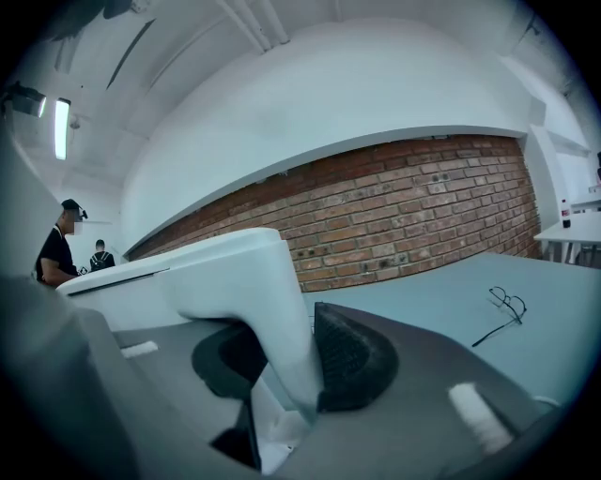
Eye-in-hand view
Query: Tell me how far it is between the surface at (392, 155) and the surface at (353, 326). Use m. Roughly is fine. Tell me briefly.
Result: The estimated distance from the surface at (353, 326) to the surface at (392, 155) is 0.84 m.
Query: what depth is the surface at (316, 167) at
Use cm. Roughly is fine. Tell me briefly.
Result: The range from the camera to the surface at (316, 167) is 72 cm.
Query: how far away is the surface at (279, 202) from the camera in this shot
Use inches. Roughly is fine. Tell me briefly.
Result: Measured from the camera, the surface at (279, 202) is 31 in away.
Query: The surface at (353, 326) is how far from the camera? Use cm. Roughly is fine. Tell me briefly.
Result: The surface at (353, 326) appears at a camera distance of 6 cm.
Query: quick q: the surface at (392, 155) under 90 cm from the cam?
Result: Yes.
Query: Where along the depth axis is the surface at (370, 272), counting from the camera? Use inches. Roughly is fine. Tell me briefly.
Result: Along the camera's viewing axis, the surface at (370, 272) is 25 in out.
